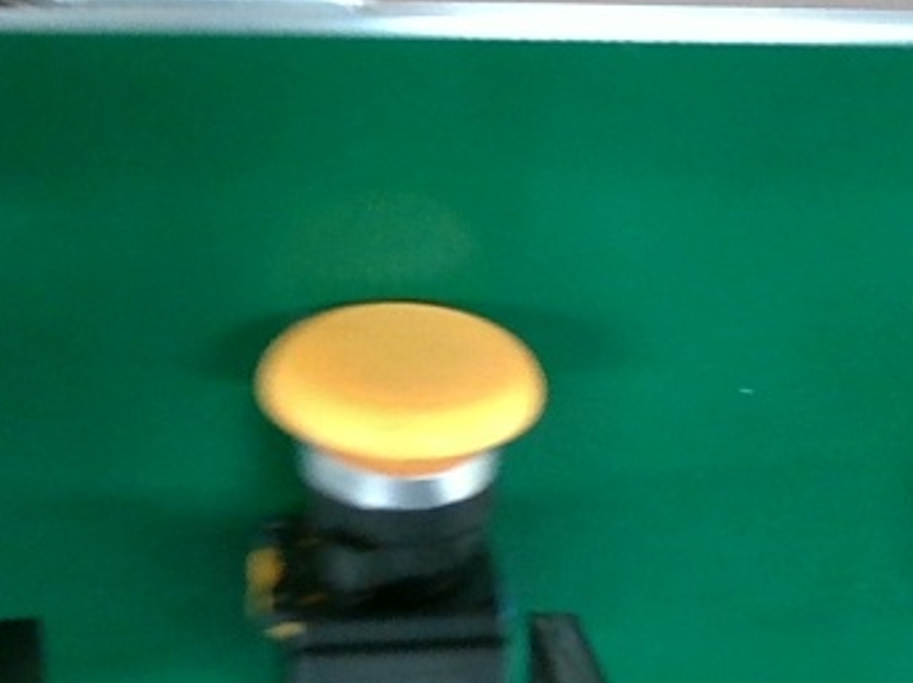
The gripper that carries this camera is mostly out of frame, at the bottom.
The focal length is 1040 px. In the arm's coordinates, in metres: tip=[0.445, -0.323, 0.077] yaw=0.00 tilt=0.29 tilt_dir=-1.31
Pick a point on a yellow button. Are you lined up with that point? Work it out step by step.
Yellow button: pixel (399, 412)
Where the gripper would land: (288, 656)
Offset right in the picture ≈ 0.018 m
Offset up in the picture ≈ 0.044 m
Picture right, in the arm's axes = (cos(yaw), sin(yaw)) = (cos(0.00), sin(0.00)) = (1.000, 0.000)
Picture up, in the arm's axes = (-sin(yaw), cos(yaw)) = (0.000, 1.000)
Move = offset right × picture right + offset up × picture up = 0.018 × (1.000, 0.000) + 0.044 × (0.000, 1.000) = (0.018, 0.044) m
Goal = tip + move = (0.445, -0.323) + (0.018, 0.044) = (0.463, -0.279) m
Length of the move = √(0.018² + 0.044²) = 0.048 m
Lined up (within 0.02 m)? 0.048 ≥ 0.02, so no
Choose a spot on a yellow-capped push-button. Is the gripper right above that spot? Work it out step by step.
Yellow-capped push-button: pixel (393, 532)
Where the gripper would land: (288, 656)
Offset right in the picture ≈ 0.017 m
Offset up in the picture ≈ 0.022 m
Picture right, in the arm's axes = (cos(yaw), sin(yaw)) = (cos(0.00), sin(0.00)) = (1.000, 0.000)
Picture up, in the arm's axes = (-sin(yaw), cos(yaw)) = (0.000, 1.000)
Move = offset right × picture right + offset up × picture up = 0.017 × (1.000, 0.000) + 0.022 × (0.000, 1.000) = (0.017, 0.022) m
Goal = tip + move = (0.445, -0.323) + (0.017, 0.022) = (0.462, -0.301) m
Length of the move = √(0.017² + 0.022²) = 0.028 m
Lined up (within 0.02 m)? 0.028 ≥ 0.02, so no
